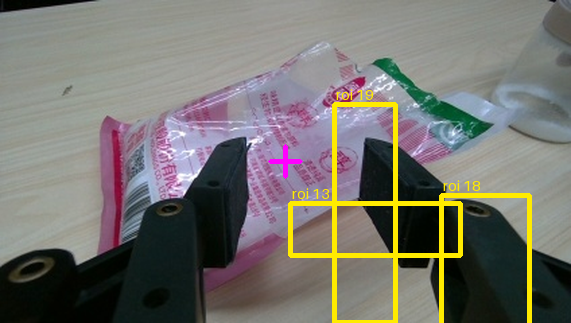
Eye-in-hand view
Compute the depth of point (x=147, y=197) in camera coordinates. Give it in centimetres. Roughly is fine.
15
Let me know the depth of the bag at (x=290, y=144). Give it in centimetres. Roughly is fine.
17
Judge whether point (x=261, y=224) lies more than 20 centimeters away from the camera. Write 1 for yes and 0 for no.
0
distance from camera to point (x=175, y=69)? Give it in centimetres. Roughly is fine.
30
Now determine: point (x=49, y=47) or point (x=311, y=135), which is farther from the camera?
point (x=49, y=47)
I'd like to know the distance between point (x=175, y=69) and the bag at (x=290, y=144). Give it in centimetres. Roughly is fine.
19
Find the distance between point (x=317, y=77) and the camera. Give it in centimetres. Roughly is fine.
19
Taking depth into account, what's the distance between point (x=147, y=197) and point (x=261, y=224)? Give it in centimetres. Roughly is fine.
6
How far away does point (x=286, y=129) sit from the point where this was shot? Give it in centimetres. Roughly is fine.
18
